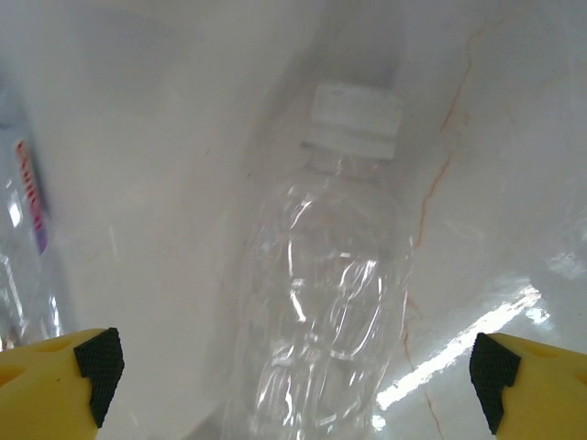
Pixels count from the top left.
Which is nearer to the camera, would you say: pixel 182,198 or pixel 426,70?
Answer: pixel 426,70
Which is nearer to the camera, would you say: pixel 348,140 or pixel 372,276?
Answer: pixel 348,140
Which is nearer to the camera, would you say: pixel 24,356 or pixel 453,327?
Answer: pixel 24,356
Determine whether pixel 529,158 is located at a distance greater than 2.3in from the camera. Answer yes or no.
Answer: yes
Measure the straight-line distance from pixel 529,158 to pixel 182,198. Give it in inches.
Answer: 5.8in
